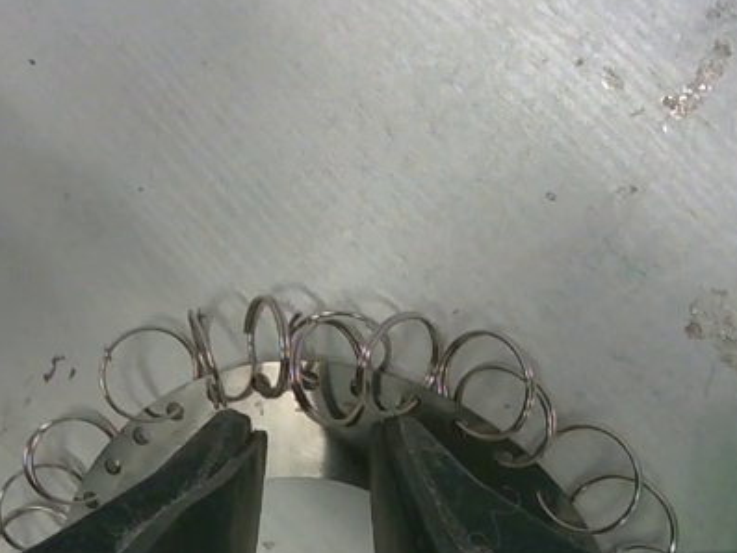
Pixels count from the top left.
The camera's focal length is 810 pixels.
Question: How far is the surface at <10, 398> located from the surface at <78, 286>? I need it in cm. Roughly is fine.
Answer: Roughly 4 cm.

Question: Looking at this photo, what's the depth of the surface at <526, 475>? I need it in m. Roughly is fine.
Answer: Roughly 0.17 m from the viewpoint.

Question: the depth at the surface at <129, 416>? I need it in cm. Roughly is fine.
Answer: That's 19 cm.

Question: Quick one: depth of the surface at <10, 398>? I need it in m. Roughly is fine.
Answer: The depth is 0.20 m.

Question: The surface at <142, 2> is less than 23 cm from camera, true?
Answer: Yes

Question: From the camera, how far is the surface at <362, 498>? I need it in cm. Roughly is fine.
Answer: I'd say 18 cm.

